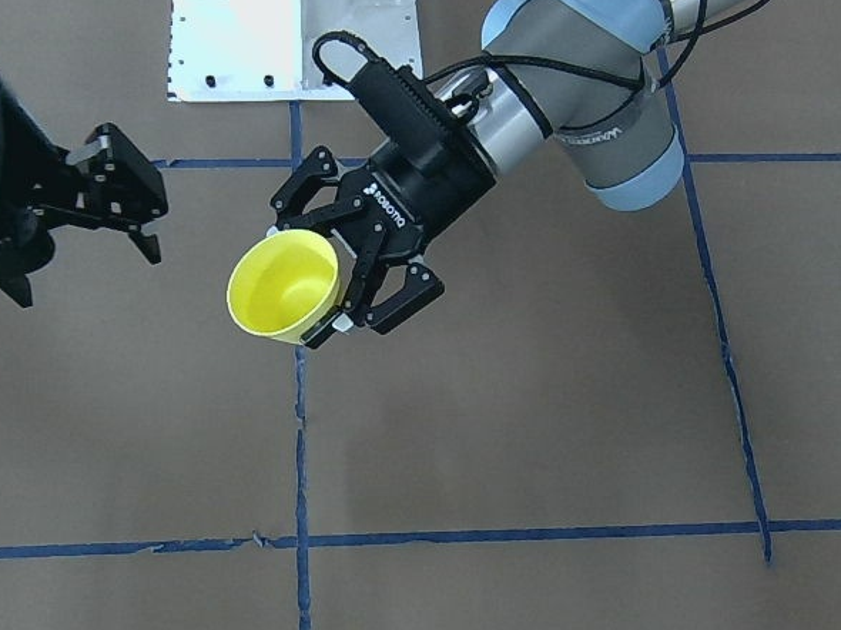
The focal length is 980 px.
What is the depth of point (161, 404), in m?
0.882
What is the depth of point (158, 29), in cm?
106.1
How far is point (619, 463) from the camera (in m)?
0.878
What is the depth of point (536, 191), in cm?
100.0
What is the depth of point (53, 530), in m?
0.829
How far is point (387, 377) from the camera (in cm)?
90.1
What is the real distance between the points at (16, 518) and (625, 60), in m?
0.597
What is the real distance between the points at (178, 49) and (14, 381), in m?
0.401
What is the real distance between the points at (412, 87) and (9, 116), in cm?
24.4
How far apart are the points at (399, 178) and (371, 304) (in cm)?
8.9
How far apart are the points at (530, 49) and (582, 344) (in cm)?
33.8
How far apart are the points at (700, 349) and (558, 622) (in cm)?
30.3
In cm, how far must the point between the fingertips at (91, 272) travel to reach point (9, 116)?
16.1
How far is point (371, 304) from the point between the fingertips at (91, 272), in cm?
19.1
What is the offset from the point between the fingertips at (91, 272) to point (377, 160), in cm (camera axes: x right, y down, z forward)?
18.8, -8.3, 3.4
